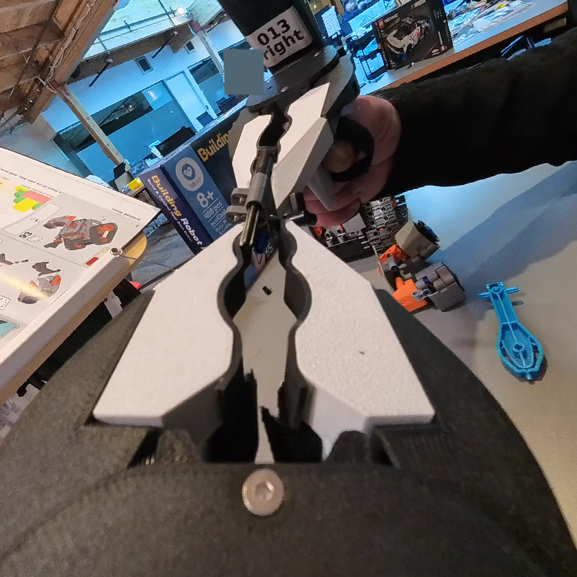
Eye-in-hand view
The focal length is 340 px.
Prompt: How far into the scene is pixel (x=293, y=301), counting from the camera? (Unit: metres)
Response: It's about 0.107 metres away.

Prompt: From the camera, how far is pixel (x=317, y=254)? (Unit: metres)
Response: I'd estimate 0.109 metres.

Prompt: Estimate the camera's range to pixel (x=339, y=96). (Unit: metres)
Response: It's 0.178 metres away.

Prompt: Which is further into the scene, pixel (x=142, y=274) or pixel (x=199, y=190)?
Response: The more distant is pixel (x=142, y=274).

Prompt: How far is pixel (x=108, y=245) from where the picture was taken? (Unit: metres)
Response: The camera is 0.386 metres from pixel (x=108, y=245).

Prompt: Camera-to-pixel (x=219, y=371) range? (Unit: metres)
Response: The camera is 0.072 metres from pixel (x=219, y=371).

